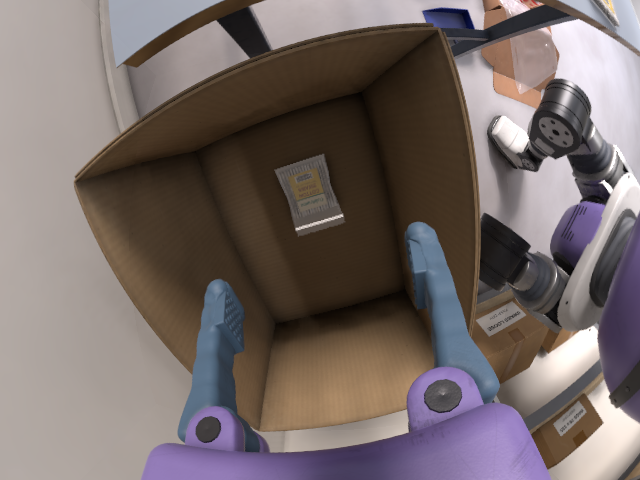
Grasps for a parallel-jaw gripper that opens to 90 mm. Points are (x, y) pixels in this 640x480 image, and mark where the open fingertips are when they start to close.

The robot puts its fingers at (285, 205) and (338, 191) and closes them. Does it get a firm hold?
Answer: Yes

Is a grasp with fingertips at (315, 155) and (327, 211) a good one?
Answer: Yes

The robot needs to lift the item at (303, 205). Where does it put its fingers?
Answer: [[280, 196], [335, 178]]

